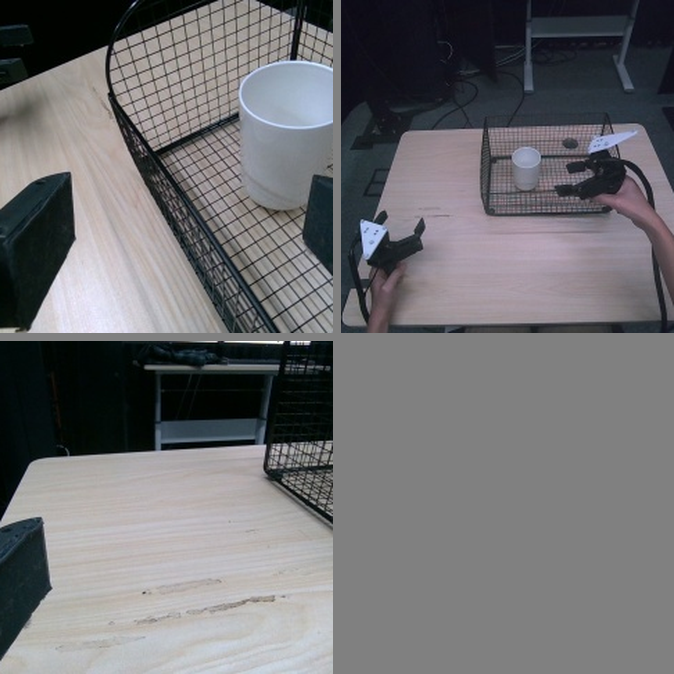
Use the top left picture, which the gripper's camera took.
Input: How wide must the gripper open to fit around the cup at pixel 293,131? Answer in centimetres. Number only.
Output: 6.6
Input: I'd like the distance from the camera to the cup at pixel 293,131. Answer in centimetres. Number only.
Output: 18.1
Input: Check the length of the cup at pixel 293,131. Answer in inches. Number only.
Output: 4.5
